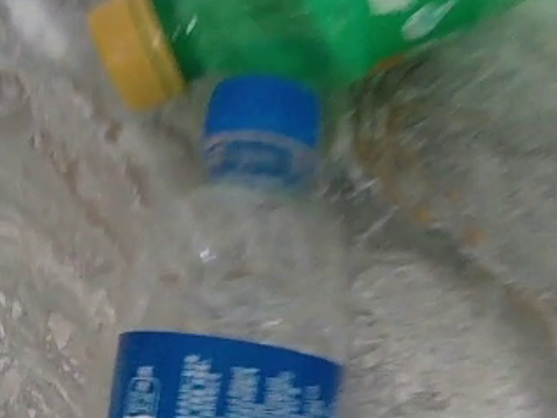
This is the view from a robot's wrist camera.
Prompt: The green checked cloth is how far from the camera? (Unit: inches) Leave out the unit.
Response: not in frame

Prompt: What's the depth to the yellow cap? (Unit: inches) Leave out the unit.
Response: 6.9

